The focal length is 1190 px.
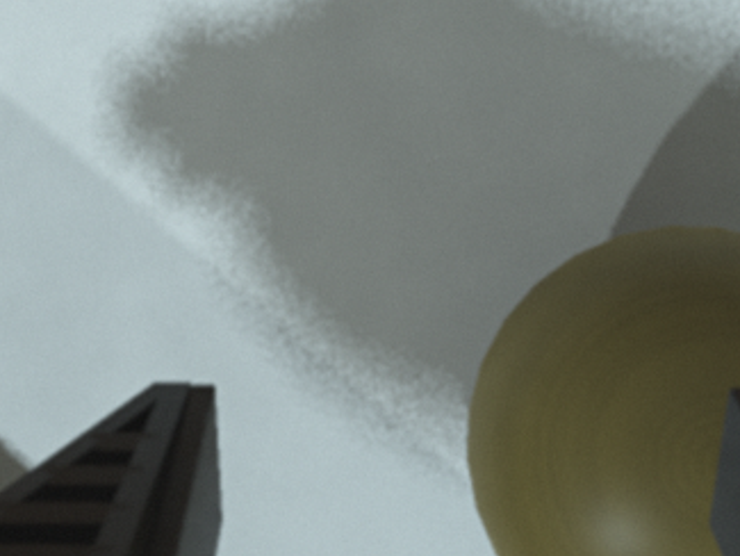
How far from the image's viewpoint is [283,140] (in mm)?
253

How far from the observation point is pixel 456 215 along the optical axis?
24.7 centimetres

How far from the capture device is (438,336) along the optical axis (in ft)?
0.807

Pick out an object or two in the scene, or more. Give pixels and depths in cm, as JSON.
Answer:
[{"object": "ball", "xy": [645, 424], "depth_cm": 16.9}, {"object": "bin", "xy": [333, 162], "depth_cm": 25.1}]

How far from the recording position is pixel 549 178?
0.246 meters

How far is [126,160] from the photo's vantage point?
25.7 centimetres

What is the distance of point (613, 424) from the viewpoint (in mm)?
171

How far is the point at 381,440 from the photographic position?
9.68 inches

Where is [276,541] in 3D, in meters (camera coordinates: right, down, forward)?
(-0.019, 0.054, 0.247)

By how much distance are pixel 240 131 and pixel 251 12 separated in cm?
2.6

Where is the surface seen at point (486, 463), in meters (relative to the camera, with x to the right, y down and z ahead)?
(0.019, 0.030, 0.191)

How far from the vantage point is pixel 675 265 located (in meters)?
0.183
